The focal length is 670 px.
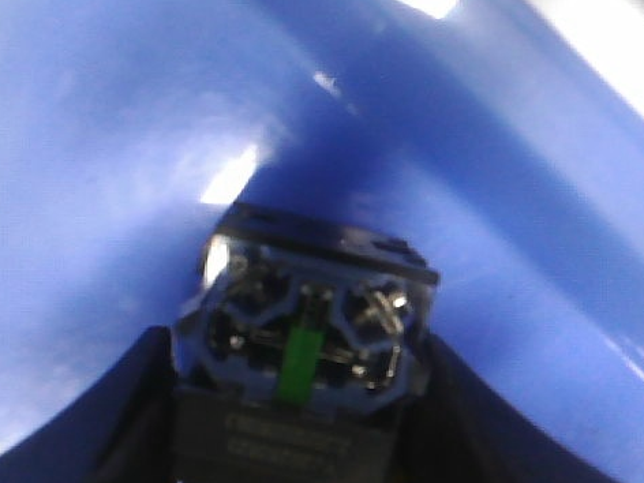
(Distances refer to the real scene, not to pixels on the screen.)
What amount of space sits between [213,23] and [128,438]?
7.5cm

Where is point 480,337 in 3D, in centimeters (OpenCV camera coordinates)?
(3.1, 1.9, 13.4)

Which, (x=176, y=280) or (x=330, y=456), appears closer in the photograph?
(x=330, y=456)

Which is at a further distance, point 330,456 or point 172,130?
point 172,130

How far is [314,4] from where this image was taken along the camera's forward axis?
0.371 ft

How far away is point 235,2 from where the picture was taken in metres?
0.120

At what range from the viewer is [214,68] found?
0.123 meters

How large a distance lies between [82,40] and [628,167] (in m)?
0.101

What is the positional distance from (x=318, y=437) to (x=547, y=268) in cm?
5.6

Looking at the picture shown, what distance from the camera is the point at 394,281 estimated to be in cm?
10.7

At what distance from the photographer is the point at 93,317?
0.134m

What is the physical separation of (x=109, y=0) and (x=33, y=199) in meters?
0.041

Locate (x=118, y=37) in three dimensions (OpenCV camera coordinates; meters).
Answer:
(-0.038, -0.038, 0.122)

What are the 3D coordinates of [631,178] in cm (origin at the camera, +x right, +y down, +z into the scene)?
(5.5, -1.1, 12.2)

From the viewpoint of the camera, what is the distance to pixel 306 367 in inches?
4.11

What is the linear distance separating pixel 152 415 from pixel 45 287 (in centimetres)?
5.3

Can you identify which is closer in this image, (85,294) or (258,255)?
(258,255)

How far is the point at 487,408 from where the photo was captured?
0.315 feet

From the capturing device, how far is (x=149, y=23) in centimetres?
12.1

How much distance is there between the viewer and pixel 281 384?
0.105 m

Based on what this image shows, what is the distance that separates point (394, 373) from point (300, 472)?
21 millimetres
